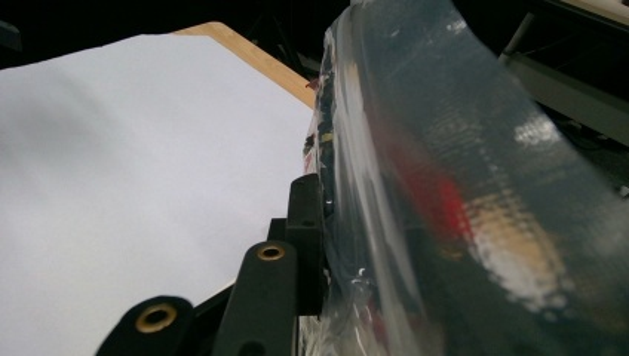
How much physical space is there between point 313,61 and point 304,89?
135.2 centimetres

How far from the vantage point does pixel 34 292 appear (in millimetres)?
311

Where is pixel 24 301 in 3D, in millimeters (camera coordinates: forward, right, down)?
(305, -275, 118)

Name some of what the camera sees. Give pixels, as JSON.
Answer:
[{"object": "bag", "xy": [462, 195]}]

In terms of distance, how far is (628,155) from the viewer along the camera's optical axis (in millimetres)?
1660

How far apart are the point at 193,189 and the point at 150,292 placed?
0.444 feet

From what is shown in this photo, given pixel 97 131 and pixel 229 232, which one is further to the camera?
pixel 97 131

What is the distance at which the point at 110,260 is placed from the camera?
1.115 feet

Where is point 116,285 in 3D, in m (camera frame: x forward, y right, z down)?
(0.325, -0.200, 0.109)

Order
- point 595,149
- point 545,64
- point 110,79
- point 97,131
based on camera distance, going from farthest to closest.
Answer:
1. point 595,149
2. point 545,64
3. point 110,79
4. point 97,131

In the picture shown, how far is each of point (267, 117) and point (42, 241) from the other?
0.32m

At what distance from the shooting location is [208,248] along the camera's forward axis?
0.36 m

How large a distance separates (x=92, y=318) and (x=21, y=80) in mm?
422

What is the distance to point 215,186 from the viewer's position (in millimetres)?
418

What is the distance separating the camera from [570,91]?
1352mm

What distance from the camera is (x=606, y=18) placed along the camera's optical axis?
78.8 cm

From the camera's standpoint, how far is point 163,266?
1.125 ft

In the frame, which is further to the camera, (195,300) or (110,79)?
(110,79)
